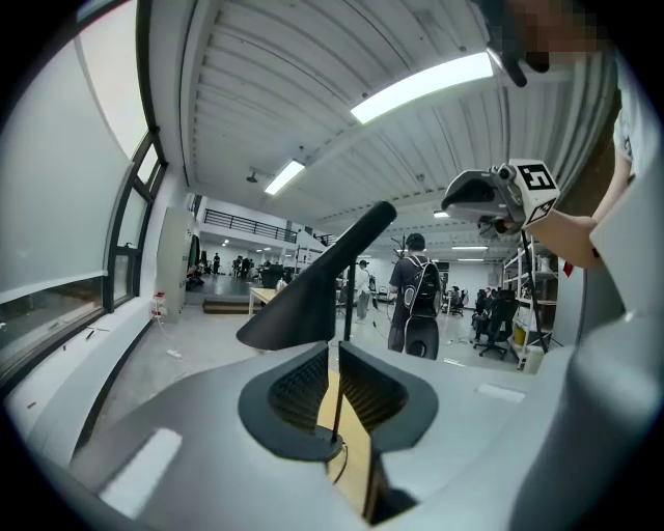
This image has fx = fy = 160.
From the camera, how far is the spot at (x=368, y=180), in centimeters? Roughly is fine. 261 cm
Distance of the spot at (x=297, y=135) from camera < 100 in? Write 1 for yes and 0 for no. 1
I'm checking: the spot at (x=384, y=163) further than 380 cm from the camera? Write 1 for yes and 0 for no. 0
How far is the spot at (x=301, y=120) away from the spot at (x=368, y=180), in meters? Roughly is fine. 1.56 m
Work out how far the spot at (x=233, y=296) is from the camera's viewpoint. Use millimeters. 3387 mm
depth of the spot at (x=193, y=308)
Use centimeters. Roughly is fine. 261 cm
